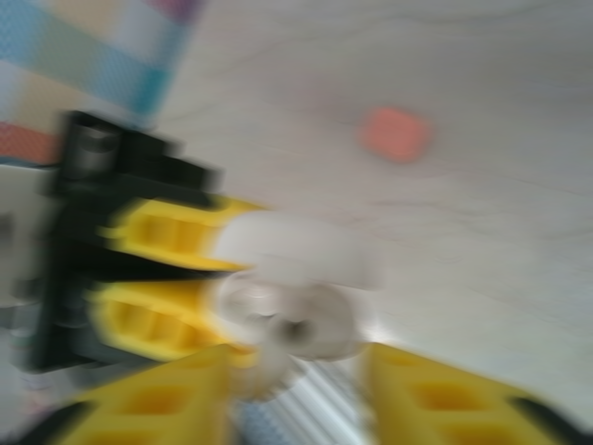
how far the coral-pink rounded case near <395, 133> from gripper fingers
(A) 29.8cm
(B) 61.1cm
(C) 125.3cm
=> A
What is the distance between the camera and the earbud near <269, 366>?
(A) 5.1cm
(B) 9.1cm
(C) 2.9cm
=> B
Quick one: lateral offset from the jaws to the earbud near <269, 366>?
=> left 0.7cm
